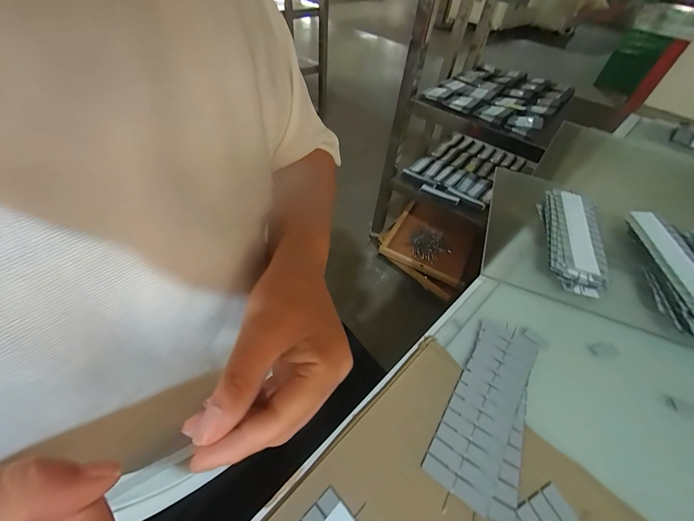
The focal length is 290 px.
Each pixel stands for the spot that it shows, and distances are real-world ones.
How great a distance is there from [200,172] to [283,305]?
0.295ft

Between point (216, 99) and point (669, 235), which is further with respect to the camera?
point (669, 235)

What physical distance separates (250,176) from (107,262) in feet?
0.32

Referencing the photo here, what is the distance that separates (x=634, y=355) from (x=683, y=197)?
57.0cm

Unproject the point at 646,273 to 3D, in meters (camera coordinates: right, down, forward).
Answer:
(0.295, 0.013, 0.289)

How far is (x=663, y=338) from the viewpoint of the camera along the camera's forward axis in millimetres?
241

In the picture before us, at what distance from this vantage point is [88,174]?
0.13 m

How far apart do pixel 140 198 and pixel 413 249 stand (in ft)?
3.45

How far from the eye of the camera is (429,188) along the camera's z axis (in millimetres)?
1031

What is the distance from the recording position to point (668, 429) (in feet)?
0.70

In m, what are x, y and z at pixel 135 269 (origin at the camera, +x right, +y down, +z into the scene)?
(-0.112, 0.005, 0.156)

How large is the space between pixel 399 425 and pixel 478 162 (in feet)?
3.93

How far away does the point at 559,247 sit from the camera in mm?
282

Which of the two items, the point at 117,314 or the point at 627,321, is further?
the point at 627,321

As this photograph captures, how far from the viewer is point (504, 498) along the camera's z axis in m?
0.17

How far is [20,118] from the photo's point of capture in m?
0.12

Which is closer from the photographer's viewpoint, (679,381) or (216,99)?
(216,99)

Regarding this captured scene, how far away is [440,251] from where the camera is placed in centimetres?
118.8

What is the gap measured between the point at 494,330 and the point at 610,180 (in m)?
0.68

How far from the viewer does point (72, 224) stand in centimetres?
13.5

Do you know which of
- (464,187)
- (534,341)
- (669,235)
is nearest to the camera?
(534,341)

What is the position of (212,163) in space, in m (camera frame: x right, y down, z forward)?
(-0.080, -0.058, 0.176)

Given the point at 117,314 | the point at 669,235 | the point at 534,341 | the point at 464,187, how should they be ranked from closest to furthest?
the point at 117,314
the point at 534,341
the point at 669,235
the point at 464,187
